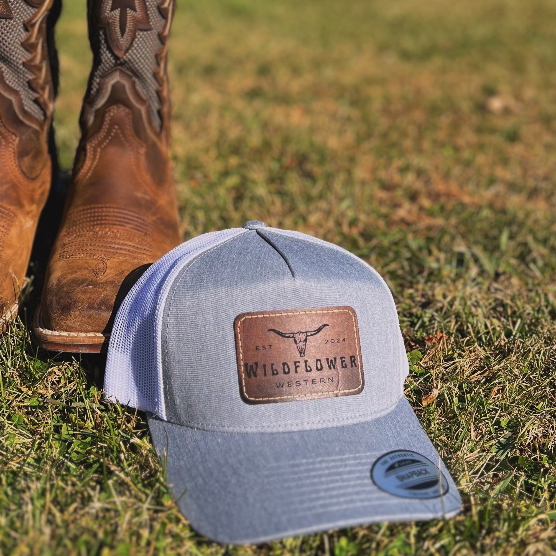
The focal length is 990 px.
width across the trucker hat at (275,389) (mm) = 166
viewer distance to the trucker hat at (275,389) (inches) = 21.7
